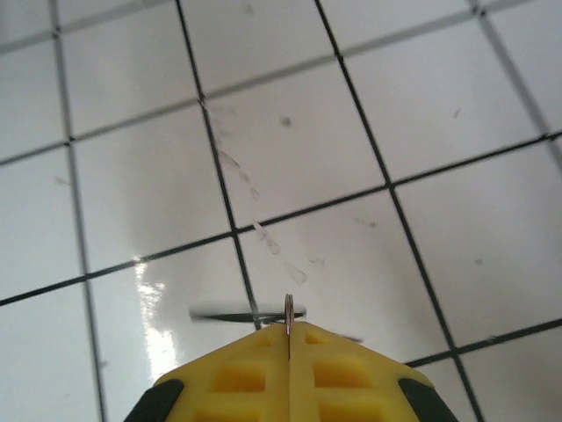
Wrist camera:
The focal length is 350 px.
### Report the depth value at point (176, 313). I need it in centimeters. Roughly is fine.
21 centimeters

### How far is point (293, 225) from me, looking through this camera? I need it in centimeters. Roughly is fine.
21 centimeters

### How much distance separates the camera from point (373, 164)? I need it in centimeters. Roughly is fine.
22 centimeters

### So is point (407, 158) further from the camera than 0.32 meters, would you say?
no

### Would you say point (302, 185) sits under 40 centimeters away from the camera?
yes

